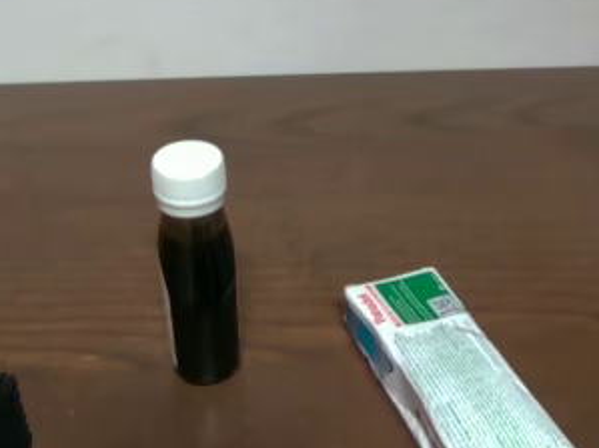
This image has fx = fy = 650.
A gripper closing on the small dark bottle at (187, 167) needs an opening of about 3.0 centimeters.
The small dark bottle at (187, 167) sits 25.8 centimeters from the camera.
